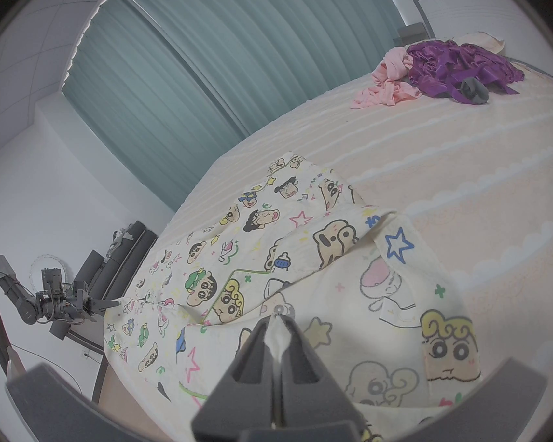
point (x=375, y=130) depth estimate - 260 millimeters
point (x=342, y=160) depth estimate - 253 millimeters
point (x=242, y=129) depth estimate - 1491 millimeters
